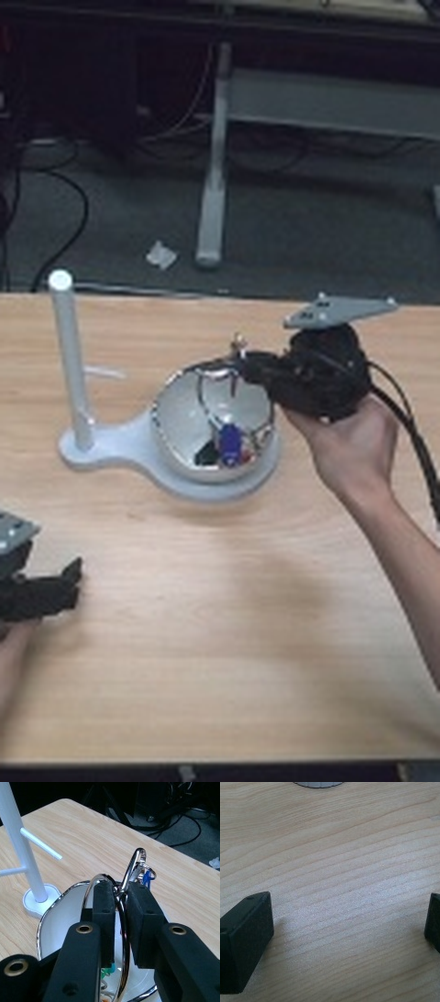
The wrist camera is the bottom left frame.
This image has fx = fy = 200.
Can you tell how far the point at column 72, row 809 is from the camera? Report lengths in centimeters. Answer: Roughly 51.2 cm from the viewpoint.
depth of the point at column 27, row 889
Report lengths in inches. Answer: It's roughly 13.4 in from the lens.
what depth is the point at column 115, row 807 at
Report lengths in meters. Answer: Looks like 1.398 m.
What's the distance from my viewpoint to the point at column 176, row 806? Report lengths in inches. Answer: Roughly 61.7 in from the viewpoint.
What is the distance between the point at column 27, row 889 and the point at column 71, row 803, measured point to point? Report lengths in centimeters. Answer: It's about 30.6 cm.
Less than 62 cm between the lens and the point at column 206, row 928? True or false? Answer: True
